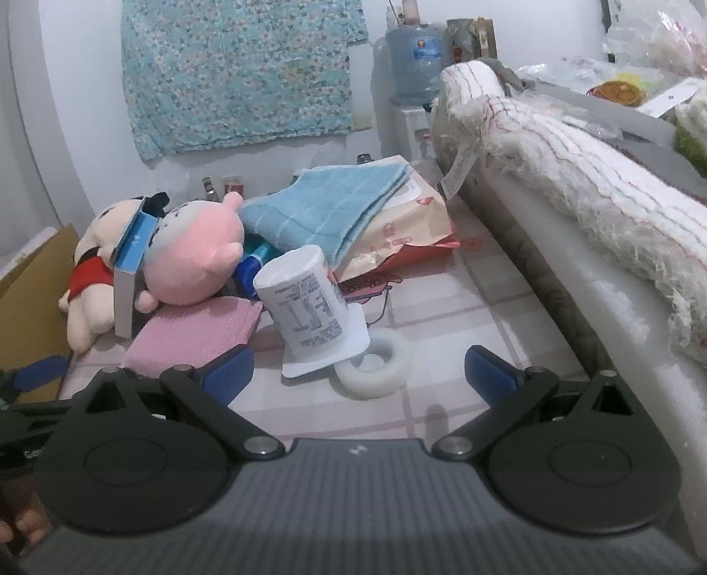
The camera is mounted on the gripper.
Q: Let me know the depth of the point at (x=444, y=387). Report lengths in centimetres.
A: approx. 17.1 centimetres
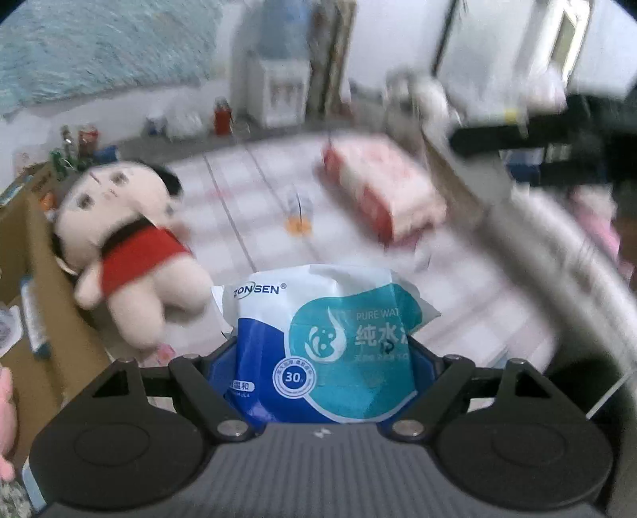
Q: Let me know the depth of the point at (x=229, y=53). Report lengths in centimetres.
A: approx. 119.4 centimetres
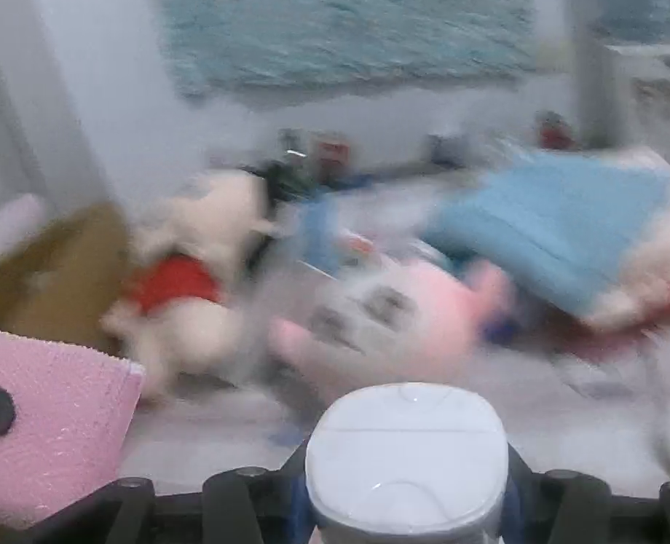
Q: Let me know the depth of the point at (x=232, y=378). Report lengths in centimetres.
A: approx. 36.0 centimetres
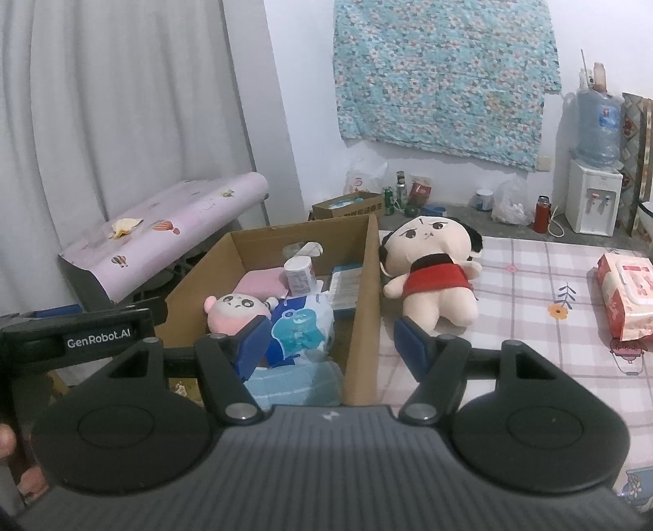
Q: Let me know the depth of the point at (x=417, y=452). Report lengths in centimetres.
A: approx. 4.2 centimetres
